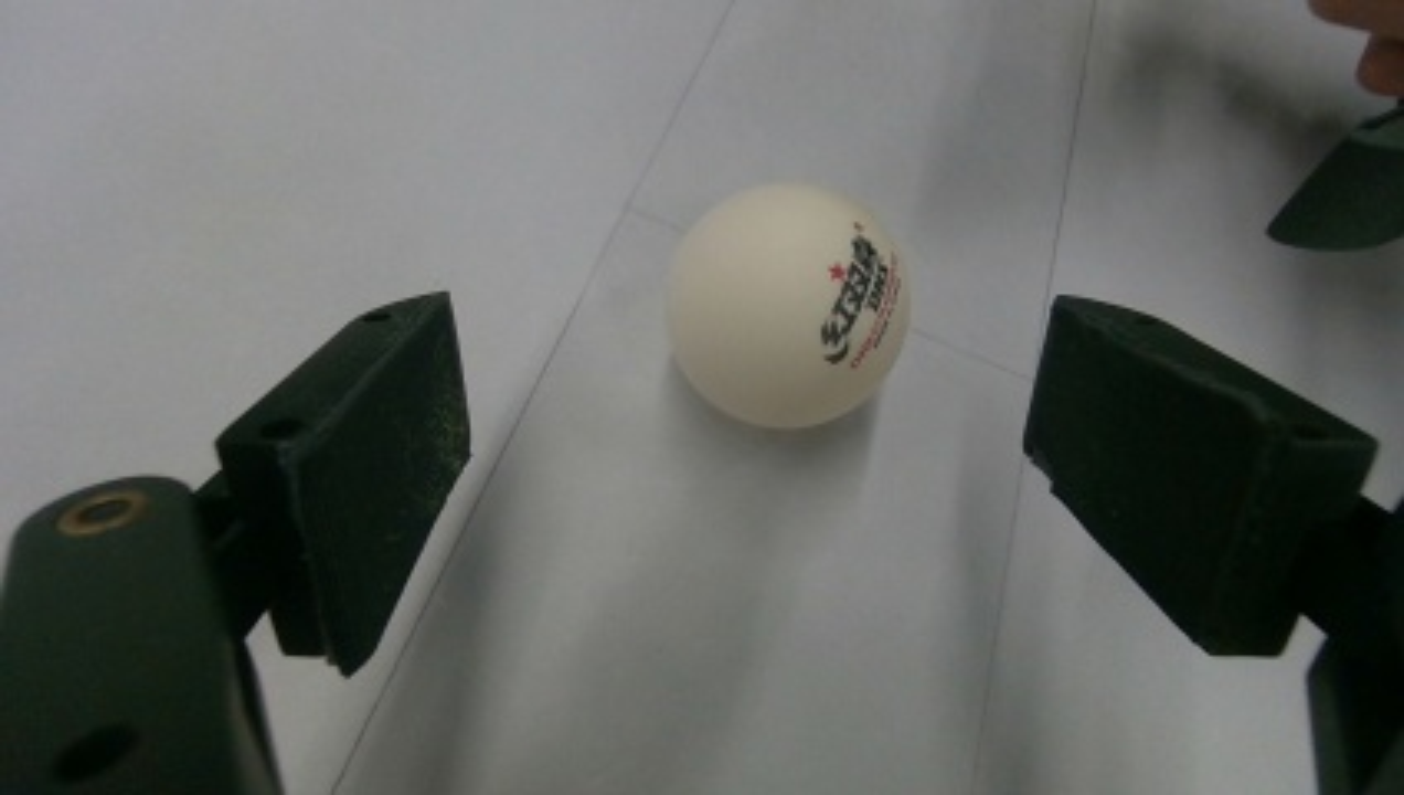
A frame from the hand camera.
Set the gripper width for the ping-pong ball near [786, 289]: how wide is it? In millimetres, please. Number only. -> 36
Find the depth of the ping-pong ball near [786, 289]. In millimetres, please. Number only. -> 101
